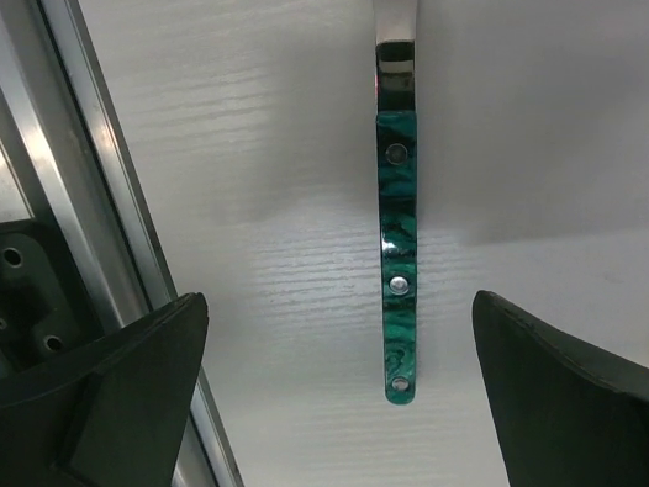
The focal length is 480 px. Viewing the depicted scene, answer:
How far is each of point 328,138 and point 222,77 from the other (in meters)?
0.039

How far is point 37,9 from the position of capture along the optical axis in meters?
0.157

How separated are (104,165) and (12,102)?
3.5 cm

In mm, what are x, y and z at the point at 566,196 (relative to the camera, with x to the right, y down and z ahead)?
(79, -15, 155)

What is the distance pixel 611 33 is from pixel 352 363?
0.143 metres

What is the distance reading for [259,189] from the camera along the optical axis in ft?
0.558

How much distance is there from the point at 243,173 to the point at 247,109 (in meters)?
0.022

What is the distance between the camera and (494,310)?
0.420ft

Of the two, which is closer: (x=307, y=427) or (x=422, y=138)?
(x=422, y=138)

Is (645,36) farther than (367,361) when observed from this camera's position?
No

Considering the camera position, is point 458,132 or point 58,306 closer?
point 458,132

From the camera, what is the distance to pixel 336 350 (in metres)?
0.194

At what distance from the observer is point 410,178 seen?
147 mm

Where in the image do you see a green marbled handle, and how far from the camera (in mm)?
[397,268], 163 mm

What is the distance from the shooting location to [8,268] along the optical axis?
0.188 meters

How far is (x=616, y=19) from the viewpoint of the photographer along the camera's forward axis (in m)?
0.133

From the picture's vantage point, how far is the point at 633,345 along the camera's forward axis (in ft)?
0.571

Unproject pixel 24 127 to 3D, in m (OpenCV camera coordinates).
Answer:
(-0.104, -0.040, 0.167)

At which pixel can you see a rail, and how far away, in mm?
[94,194], 180 mm
